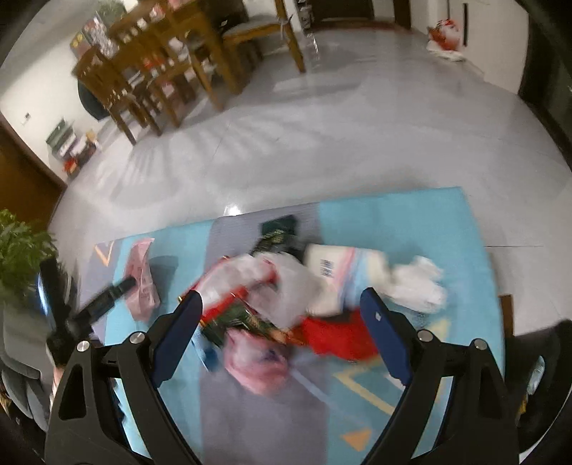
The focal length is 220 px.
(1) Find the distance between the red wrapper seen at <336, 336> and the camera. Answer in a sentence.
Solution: Measured from the camera, the red wrapper seen at <336, 336> is 181 millimetres away.
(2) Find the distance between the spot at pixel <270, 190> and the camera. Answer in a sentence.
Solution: Measured from the camera, the spot at pixel <270, 190> is 755 millimetres away.
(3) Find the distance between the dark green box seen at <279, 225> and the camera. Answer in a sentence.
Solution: Measured from the camera, the dark green box seen at <279, 225> is 251 millimetres away.
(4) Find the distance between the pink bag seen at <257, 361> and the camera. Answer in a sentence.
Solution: Measured from the camera, the pink bag seen at <257, 361> is 179 millimetres away.
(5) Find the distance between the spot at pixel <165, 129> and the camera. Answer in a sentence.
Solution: Measured from the camera, the spot at pixel <165, 129> is 1297 millimetres away.
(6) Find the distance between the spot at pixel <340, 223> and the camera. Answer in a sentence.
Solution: Measured from the camera, the spot at pixel <340, 223> is 282 millimetres away.
